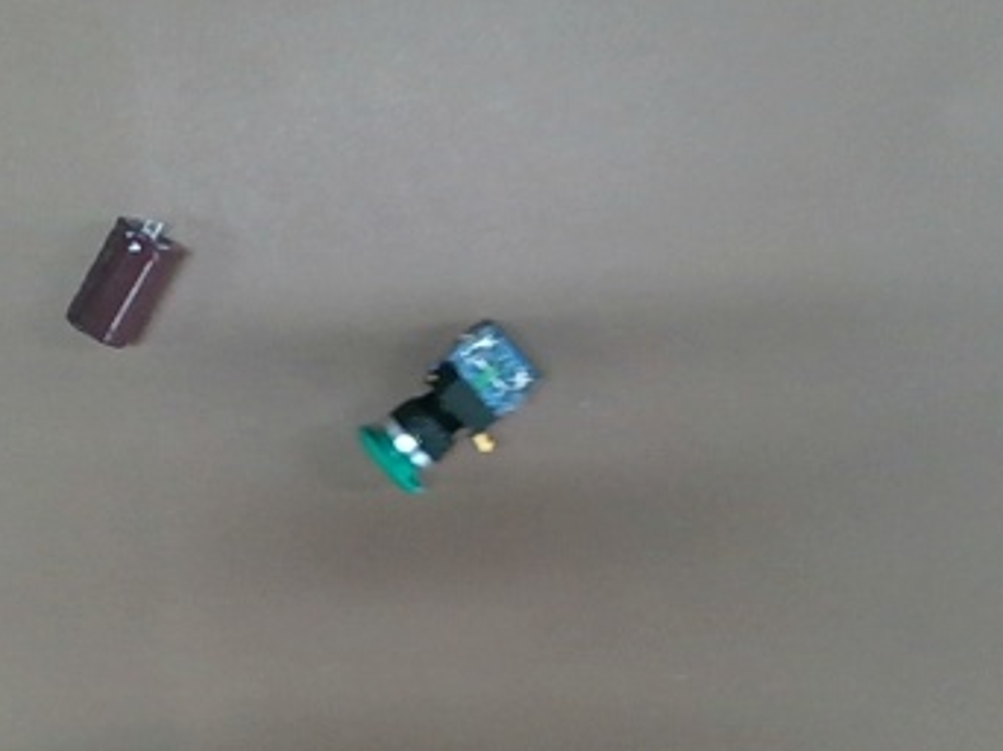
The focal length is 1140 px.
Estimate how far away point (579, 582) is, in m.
0.52
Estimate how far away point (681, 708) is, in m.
0.53
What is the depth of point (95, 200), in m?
0.51
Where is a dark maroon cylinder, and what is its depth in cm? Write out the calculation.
Pixel: (139, 259)
Edges: (97, 337), (158, 223)
Span in the image = √((158 - 97)² + (337 - 223)²) = 129 px
Actual span ≈ 5.6 cm
Distance from the camera = focal length × actual span / span in the image = 1140 × 5.6 / 129 = 49.5 cm
